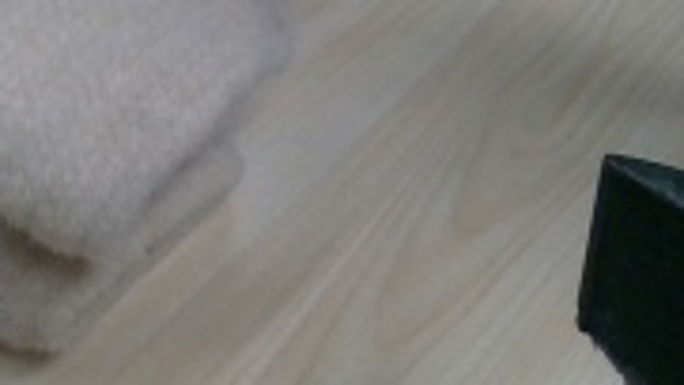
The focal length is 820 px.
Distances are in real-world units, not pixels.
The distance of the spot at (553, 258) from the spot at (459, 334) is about 1.5 inches.
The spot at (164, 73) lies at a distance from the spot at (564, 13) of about 7.3 inches.
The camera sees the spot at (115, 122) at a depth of 5.6 inches.
